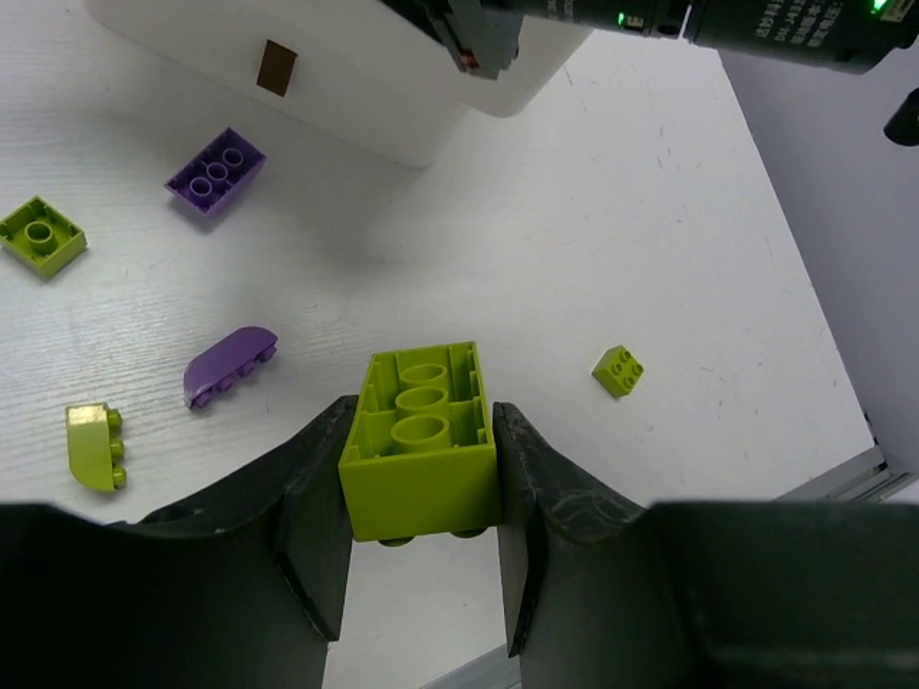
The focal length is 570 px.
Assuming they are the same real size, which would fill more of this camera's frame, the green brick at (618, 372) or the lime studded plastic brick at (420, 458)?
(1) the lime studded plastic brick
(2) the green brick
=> 1
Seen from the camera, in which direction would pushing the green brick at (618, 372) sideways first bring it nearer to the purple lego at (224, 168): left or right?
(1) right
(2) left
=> 2
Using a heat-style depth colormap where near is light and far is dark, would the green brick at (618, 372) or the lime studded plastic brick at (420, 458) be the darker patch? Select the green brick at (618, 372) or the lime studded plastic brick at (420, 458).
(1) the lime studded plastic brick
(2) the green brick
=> 2
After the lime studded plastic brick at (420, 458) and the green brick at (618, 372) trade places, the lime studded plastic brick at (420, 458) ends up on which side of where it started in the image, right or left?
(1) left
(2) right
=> 2
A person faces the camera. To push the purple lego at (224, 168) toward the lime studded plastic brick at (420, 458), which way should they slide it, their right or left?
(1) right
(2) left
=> 2
